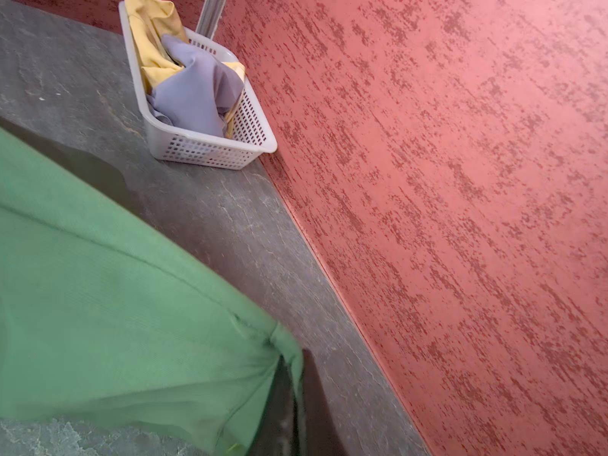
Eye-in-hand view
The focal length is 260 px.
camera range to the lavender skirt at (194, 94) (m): 0.411
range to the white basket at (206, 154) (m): 0.489
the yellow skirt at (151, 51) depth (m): 0.445
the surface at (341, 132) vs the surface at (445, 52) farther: surface at (341, 132)
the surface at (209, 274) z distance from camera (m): 0.090
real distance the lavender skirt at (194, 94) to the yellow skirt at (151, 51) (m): 0.138
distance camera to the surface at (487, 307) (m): 0.428
